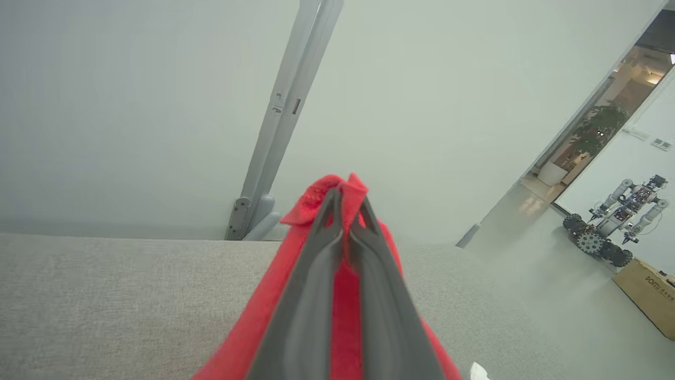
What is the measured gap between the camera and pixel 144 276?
9.00 inches

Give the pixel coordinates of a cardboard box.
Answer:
(646, 295)

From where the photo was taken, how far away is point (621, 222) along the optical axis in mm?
2100

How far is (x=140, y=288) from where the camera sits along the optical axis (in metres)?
0.22

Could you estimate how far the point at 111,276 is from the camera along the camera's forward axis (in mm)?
216

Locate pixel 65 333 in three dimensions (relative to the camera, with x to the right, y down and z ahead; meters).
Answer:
(-0.196, 0.109, 0.171)

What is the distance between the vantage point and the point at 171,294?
0.744 ft

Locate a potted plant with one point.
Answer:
(598, 132)

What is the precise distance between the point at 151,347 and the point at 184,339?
0.076 feet

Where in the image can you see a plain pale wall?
[132,105]

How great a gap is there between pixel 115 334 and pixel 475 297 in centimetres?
47.7

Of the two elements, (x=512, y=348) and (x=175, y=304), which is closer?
(x=175, y=304)

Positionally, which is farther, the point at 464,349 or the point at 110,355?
the point at 464,349

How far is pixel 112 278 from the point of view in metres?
0.21

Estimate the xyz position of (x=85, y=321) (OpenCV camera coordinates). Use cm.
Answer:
(-19.0, 10.5, 18.2)

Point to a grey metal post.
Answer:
[285,105]

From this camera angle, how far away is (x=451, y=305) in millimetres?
383

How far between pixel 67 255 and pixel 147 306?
0.09 m

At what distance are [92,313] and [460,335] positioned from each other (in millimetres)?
400

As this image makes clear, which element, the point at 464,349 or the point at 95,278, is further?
the point at 464,349

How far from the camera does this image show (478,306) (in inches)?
16.21
